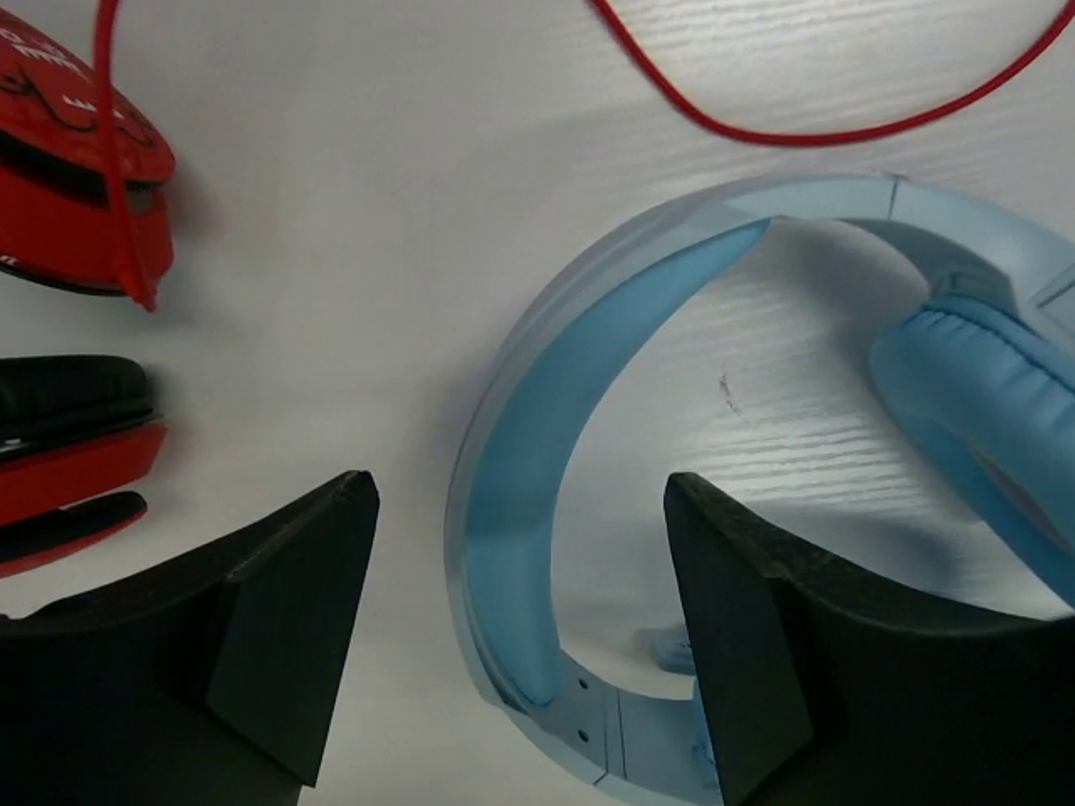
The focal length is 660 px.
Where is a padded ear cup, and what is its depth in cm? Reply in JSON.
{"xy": [54, 393], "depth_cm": 17.1}
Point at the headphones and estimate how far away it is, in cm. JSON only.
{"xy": [976, 370], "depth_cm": 13.8}
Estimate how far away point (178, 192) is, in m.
0.210
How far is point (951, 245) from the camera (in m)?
0.140
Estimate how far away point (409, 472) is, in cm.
23.3
